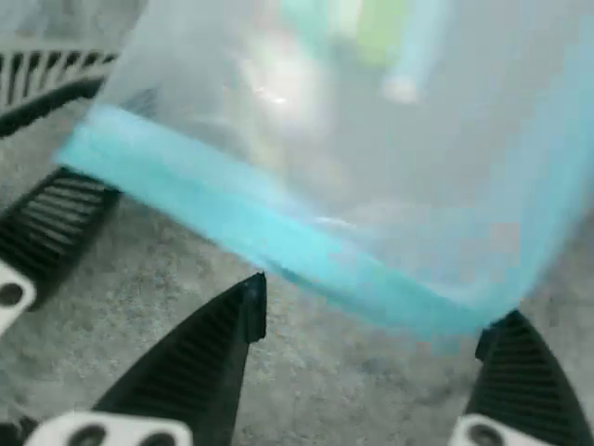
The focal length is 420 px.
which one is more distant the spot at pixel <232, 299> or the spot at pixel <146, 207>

the spot at pixel <146, 207>

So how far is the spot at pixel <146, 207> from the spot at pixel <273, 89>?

9.4 cm

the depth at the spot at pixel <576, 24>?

17.0 cm

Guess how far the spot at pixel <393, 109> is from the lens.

16.9 cm

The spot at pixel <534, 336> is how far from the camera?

9.6 cm

